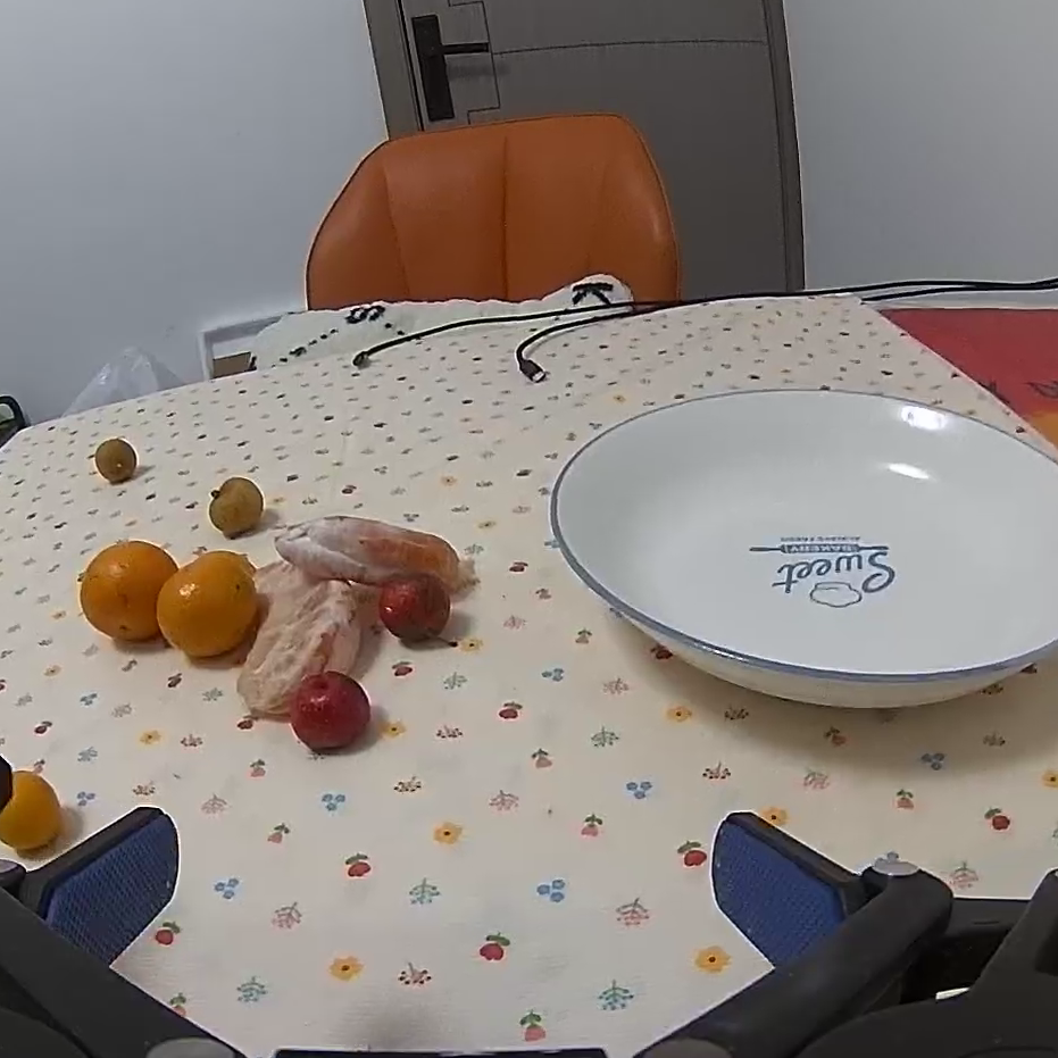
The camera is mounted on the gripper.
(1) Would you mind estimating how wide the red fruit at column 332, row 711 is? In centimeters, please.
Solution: Around 2.5 cm
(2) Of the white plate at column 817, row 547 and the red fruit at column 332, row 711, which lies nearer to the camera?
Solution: The red fruit
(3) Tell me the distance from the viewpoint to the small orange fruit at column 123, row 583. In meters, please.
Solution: Around 0.324 m
